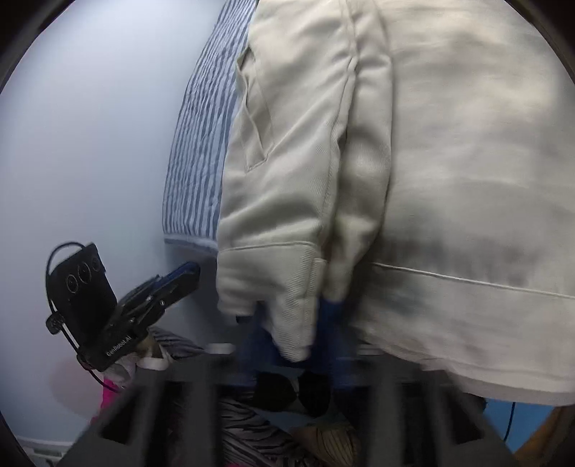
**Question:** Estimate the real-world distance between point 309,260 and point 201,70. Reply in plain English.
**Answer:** The straight-line distance between point 309,260 and point 201,70 is 50.9 centimeters.

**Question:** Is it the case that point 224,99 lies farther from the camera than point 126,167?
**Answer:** no

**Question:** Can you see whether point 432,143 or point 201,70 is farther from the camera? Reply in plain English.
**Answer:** When point 432,143 and point 201,70 are compared by camera distance, the farther is point 201,70.

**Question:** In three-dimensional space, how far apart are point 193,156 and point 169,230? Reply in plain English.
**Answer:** distance from point 193,156 to point 169,230 is roughly 16.1 centimeters

